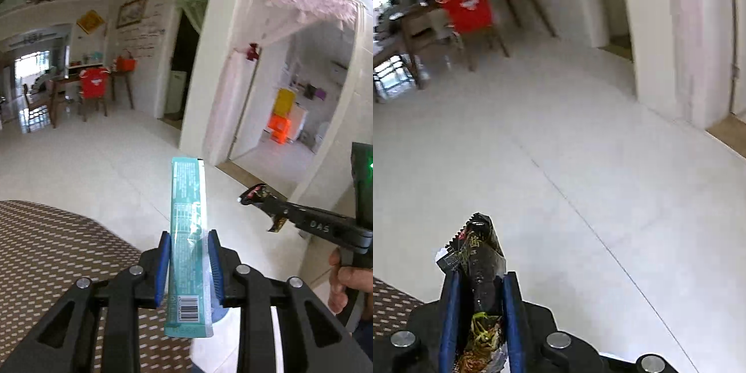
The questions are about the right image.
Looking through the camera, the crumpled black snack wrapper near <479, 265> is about 11.3 cm away.
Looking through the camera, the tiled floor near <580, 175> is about 139.9 cm away.
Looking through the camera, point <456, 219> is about 130.9 cm away.
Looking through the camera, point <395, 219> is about 136.9 cm away.
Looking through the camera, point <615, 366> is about 7.6 cm away.
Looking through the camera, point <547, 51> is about 269.0 cm away.
